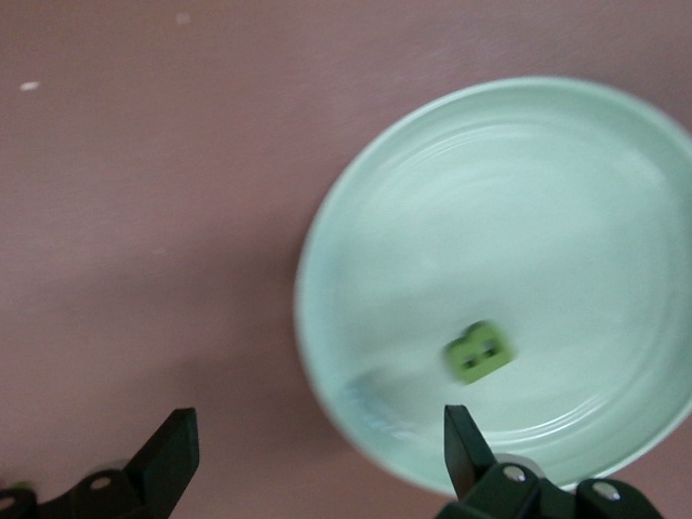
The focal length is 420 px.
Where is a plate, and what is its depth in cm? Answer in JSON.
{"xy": [542, 194], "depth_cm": 20.1}
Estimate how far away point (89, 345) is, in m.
0.22
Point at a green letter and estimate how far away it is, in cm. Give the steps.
Pixel: (479, 351)
Endpoints: (447, 369), (504, 335)
Size in the image = sqrt((504 - 447)**2 + (369 - 335)**2) = 66 px
Actual size ~ 3.3 cm
Distance = focal length * actual size / size in the image = 420 * 3.3 / 66 = 21.0 cm
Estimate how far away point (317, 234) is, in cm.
18.5
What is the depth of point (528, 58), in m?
0.19
